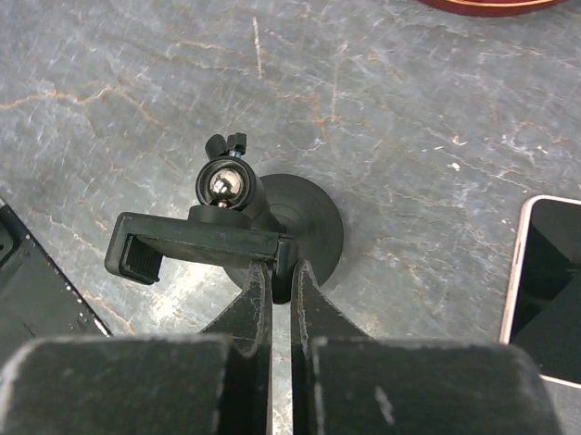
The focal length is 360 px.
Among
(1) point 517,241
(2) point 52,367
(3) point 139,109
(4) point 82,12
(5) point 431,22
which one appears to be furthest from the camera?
(4) point 82,12

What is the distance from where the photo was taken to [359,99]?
0.354 m

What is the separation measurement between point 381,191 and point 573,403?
23.6 cm

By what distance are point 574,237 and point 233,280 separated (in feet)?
0.975

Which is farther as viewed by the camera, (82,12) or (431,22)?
(82,12)

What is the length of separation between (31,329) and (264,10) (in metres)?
0.414

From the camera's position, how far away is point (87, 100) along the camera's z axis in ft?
1.306

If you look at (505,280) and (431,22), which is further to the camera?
(431,22)

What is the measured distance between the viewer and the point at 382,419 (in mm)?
30

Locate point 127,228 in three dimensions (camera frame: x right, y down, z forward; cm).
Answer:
(-6.4, 0.4, 14.2)

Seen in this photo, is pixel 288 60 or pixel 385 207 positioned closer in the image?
pixel 385 207

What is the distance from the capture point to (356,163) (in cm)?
34.7

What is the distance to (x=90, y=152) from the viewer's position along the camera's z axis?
0.390 meters

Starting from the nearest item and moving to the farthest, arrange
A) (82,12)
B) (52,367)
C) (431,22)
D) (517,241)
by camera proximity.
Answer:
(52,367) → (517,241) → (431,22) → (82,12)

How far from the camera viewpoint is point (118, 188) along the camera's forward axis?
380mm

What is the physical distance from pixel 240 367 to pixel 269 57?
0.377 meters

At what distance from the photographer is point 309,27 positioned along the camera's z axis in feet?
1.216

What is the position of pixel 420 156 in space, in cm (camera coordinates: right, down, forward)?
(12.2, -5.7, 33.9)

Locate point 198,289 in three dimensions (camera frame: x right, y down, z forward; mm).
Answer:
(-90, 70, 354)

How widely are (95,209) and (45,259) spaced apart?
76 mm

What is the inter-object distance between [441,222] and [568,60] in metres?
0.190

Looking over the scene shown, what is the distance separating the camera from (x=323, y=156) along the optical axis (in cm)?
35.2

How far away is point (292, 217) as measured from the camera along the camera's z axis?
32.5cm
